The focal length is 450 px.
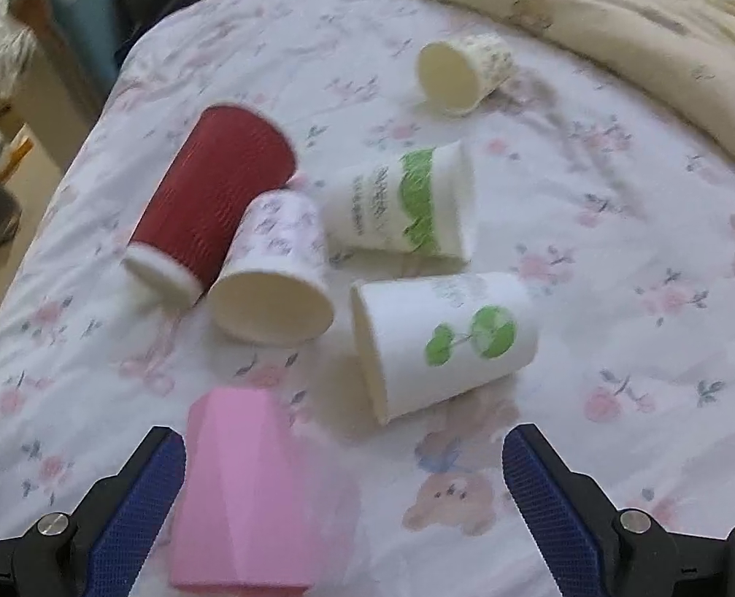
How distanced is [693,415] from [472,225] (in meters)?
0.182

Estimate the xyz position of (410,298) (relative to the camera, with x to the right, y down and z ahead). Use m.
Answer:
(0.019, 0.000, 0.201)

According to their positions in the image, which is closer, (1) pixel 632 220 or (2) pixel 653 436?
(2) pixel 653 436

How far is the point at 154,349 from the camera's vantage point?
0.274 m

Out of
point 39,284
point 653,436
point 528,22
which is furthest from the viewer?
point 528,22

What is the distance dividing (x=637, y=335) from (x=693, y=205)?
0.131 meters

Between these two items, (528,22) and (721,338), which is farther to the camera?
(528,22)

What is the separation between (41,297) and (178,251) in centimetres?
15.6

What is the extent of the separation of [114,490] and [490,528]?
0.572 ft

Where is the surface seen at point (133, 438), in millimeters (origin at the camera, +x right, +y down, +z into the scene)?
(-142, 85, 237)

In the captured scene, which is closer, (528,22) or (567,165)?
(567,165)

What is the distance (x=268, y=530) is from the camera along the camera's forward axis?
0.539 feet

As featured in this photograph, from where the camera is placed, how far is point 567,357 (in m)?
0.239

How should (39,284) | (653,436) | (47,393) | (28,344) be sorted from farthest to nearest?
1. (39,284)
2. (28,344)
3. (47,393)
4. (653,436)

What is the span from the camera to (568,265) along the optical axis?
0.901ft

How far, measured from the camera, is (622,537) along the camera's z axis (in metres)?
0.065

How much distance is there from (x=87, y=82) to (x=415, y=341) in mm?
587

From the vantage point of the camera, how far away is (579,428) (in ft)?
0.703

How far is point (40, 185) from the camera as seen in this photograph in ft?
4.207

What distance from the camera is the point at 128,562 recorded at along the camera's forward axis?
0.234 feet

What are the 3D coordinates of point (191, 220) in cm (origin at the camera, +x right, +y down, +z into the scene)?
(-10.8, -4.9, 26.0)

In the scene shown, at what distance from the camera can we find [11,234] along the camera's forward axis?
3.792 feet

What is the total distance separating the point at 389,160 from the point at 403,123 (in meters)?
0.137
